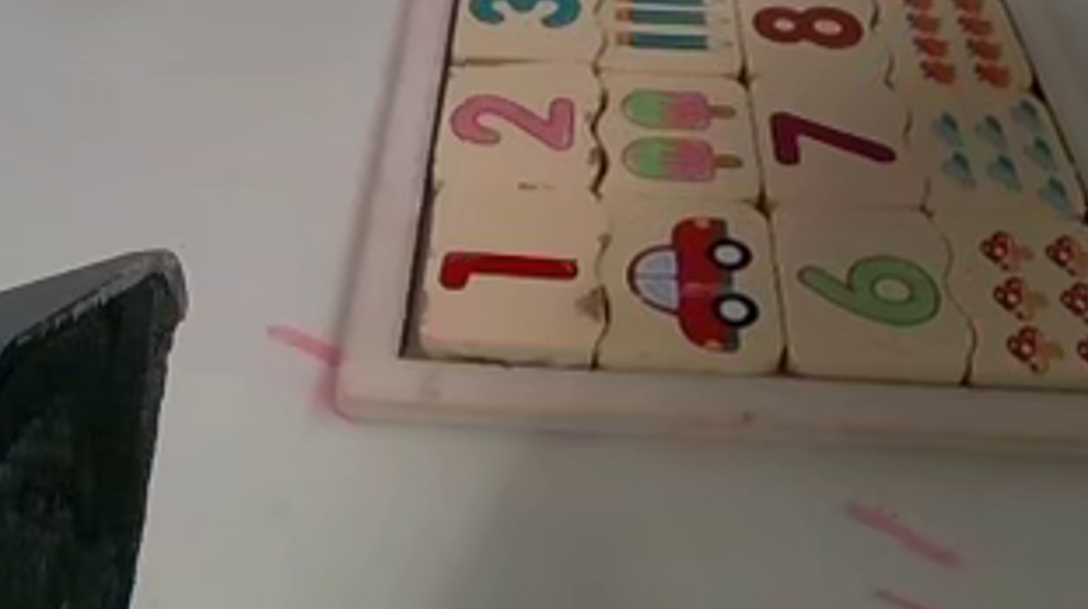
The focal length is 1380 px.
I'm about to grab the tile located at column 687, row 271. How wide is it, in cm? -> 2.6 cm.
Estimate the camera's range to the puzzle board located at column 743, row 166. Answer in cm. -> 23.6 cm.
